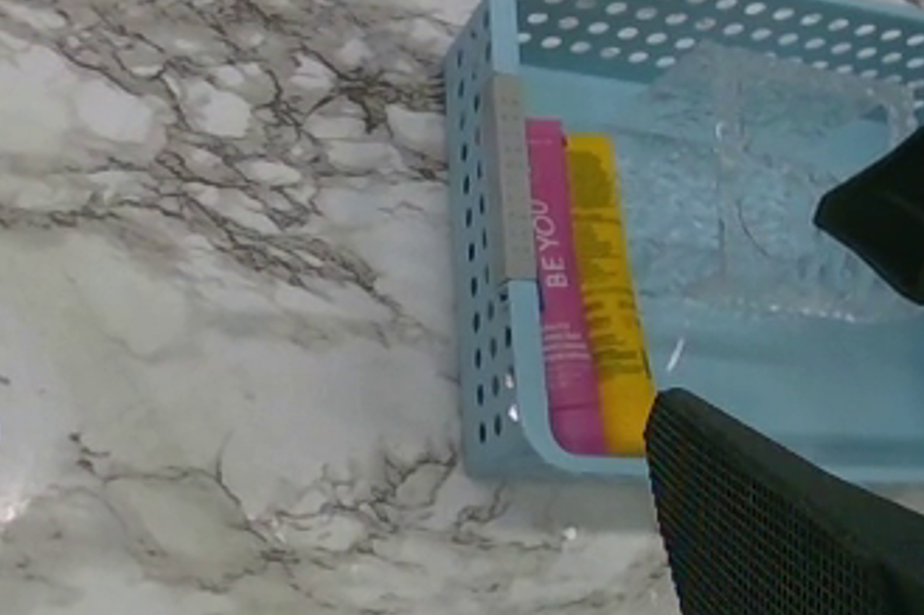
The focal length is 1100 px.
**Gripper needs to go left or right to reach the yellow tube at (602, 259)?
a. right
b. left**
a

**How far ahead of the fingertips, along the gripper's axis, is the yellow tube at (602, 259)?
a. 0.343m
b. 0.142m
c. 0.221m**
c

